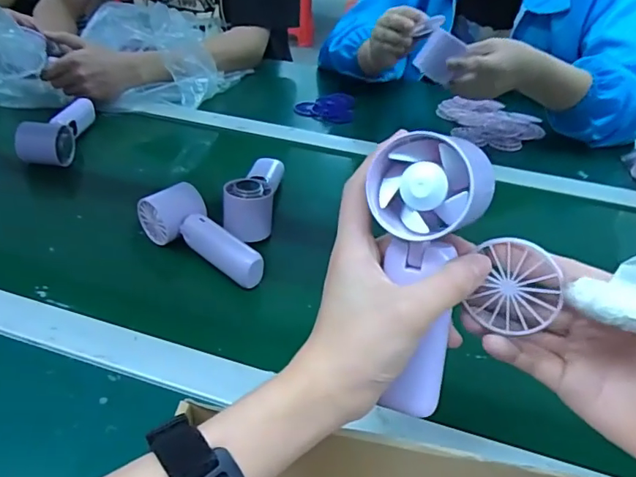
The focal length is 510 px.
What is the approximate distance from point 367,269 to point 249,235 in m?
0.30

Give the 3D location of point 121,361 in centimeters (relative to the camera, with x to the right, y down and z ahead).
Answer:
(-16.4, 10.3, 41.5)

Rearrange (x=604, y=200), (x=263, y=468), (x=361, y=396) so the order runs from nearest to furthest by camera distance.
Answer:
(x=263, y=468) → (x=361, y=396) → (x=604, y=200)

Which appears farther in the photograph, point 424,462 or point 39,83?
point 39,83

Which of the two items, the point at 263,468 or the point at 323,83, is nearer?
the point at 263,468

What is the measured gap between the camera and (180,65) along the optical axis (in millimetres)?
787

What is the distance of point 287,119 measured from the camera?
3.460 feet

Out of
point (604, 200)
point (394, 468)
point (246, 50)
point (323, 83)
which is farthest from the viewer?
point (323, 83)

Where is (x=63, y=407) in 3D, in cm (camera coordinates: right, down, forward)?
(-19.6, 13.0, 38.2)

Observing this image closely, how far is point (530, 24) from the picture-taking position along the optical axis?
0.90 meters

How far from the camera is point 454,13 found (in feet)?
3.11

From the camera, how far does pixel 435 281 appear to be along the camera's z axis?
257mm

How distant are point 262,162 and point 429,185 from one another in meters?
0.44

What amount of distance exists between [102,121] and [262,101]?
335 millimetres

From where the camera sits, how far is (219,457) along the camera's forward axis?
22.6 cm

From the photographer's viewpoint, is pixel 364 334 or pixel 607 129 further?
pixel 607 129

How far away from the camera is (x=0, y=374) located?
0.40 metres

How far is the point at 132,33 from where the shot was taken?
910 millimetres

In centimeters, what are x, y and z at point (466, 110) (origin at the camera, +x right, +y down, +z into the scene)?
(24.5, -21.4, 87.1)

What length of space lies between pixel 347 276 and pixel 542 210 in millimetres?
632

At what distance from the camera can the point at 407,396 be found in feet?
0.94

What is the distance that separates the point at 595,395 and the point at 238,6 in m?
0.92

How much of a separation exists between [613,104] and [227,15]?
2.231 ft
